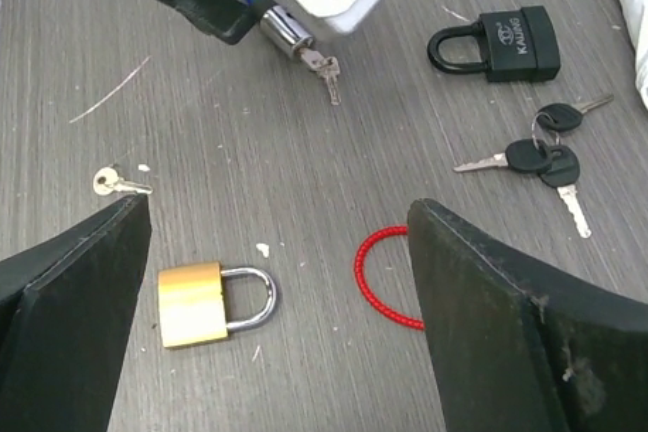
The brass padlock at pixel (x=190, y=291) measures 0.045m across.
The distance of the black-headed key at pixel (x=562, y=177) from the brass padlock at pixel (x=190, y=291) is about 0.253m.
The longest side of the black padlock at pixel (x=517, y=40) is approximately 0.088m.
